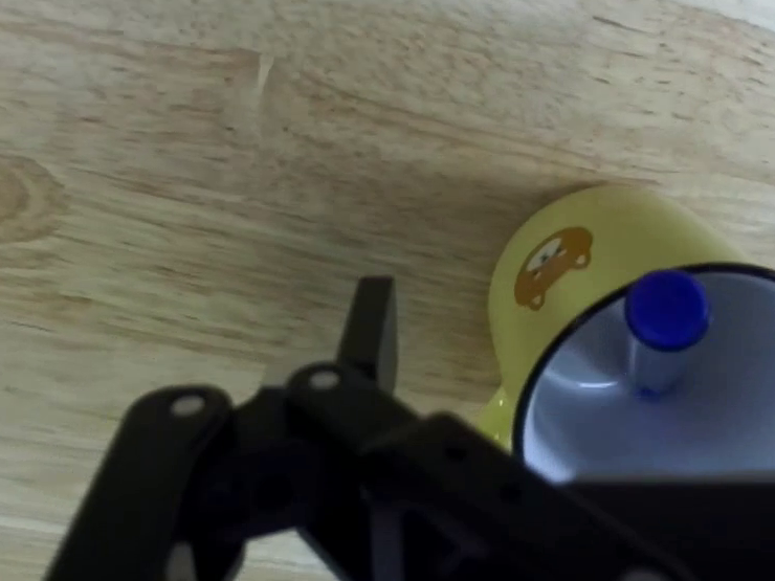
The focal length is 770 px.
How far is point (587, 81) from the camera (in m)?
0.257
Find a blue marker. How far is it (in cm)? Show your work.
Location: (669, 312)
Opposite edges: (632, 334), (705, 331)
Span in pixels = √((705 - 632)² + (334 - 331)²) = 73 px
Physical span ≈ 1.7 cm
Distance from the camera = focal length · physical span / span in pixels = 770 · 1.7 / 73 = 17.9 cm
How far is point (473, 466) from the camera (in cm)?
9.0
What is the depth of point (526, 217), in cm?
27.2
